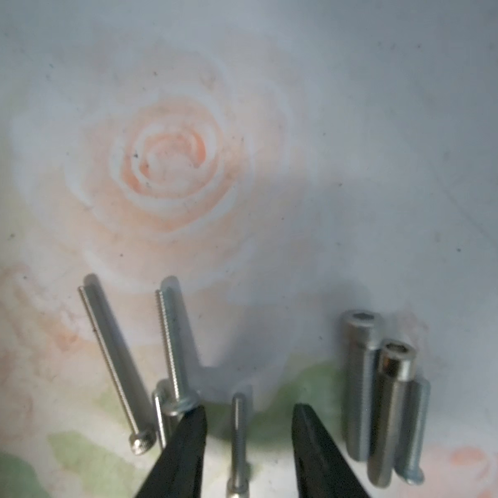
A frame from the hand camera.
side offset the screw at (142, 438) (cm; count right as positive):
-3.5
